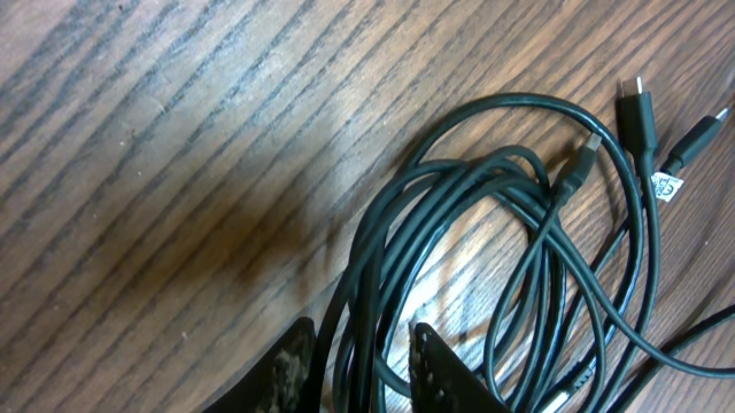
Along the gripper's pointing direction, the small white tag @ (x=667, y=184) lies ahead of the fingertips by 86 millimeters.
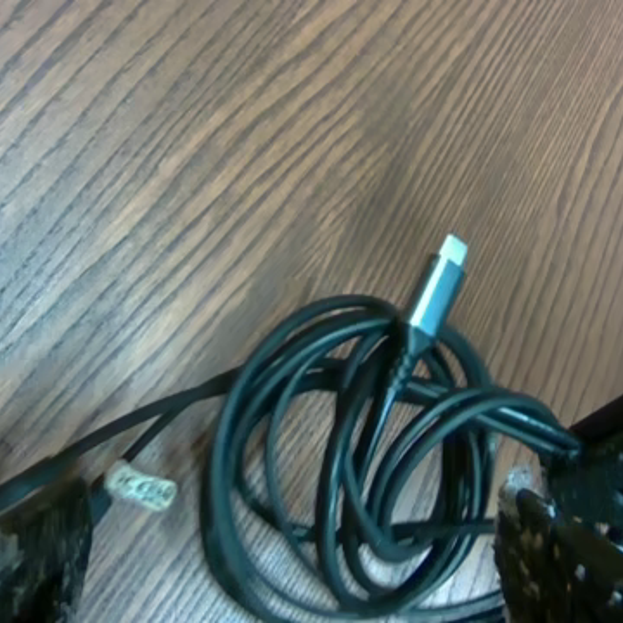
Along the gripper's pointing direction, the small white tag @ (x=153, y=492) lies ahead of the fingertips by 75 millimeters.
